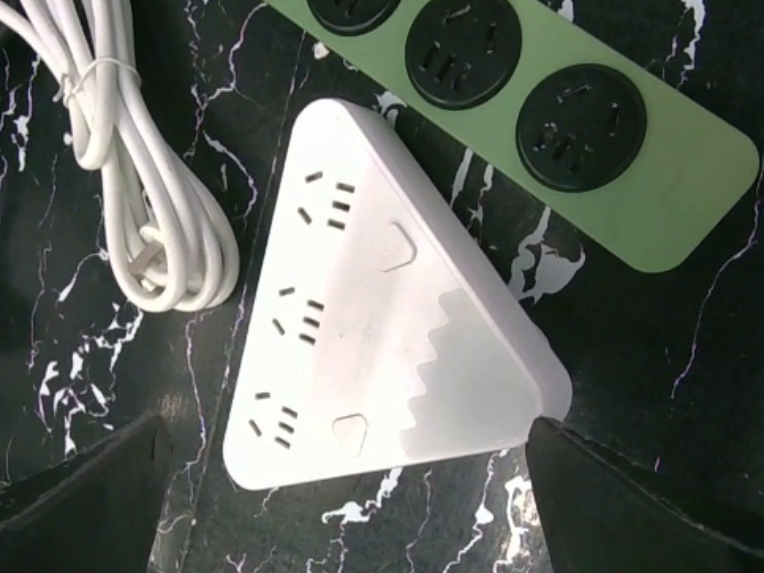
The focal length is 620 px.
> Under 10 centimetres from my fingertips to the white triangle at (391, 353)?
yes
